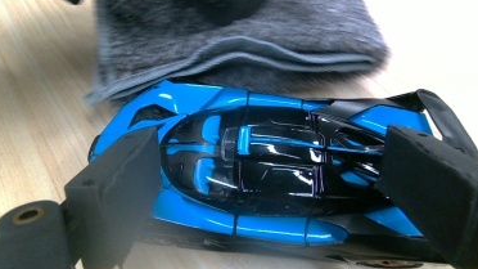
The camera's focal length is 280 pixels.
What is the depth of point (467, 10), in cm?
21.1
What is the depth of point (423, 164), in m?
0.07
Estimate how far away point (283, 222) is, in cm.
9.5
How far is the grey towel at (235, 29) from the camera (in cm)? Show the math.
Physical size ≈ 13.5 cm
Opposite edges: (100, 37), (373, 21)
Size in the image = √((373 − 100)² + (37 − 21)²) = 273 px
Distance = focal length × physical size / size in the image = 280 × 13.5 / 273 = 13.8 cm
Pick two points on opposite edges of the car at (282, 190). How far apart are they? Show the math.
Physical size ≈ 6.3 cm
Opposite edges: (280, 254), (285, 97)
Size in the image = √((285 − 280)² + (254 − 97)²) = 157 px
